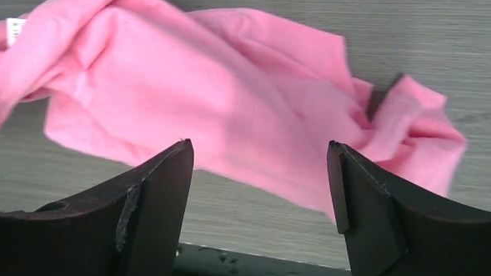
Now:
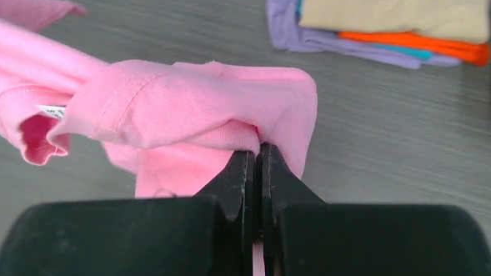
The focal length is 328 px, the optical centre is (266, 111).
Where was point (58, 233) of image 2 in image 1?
on the gripper
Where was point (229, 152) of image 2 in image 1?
moved
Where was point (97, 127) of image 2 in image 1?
moved
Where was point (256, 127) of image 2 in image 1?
moved
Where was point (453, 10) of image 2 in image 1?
out of view
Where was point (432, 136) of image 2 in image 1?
out of view
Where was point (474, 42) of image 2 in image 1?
out of view
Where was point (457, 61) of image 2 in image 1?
out of view
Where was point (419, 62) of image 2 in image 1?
out of view
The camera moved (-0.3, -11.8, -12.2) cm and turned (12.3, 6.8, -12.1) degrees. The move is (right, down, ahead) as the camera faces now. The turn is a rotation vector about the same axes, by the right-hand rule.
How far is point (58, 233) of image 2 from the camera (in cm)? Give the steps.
Match in image 1: it moves with the camera, so can't triangulate
Estimated depth ≈ 3.2 cm
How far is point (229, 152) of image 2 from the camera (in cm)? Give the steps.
Match in image 1: it moved, so can't triangulate
Estimated depth ≈ 14.4 cm
